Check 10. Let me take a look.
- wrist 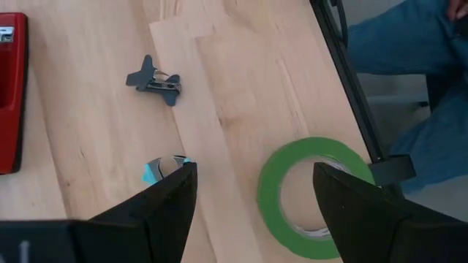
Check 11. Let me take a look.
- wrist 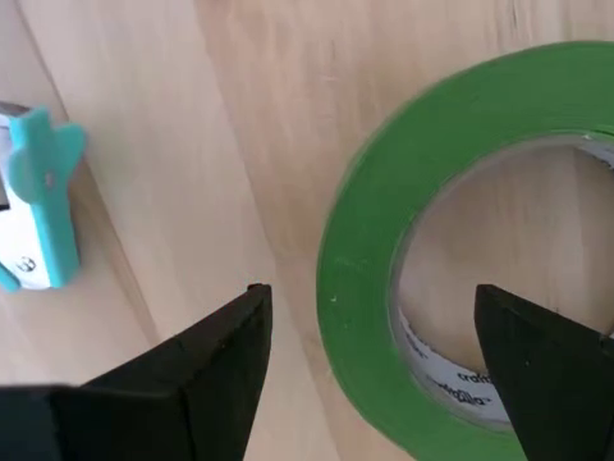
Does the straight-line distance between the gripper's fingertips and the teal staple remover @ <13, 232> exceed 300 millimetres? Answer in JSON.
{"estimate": false}
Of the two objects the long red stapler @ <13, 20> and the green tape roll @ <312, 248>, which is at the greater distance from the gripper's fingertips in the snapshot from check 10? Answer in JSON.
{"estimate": "long red stapler"}
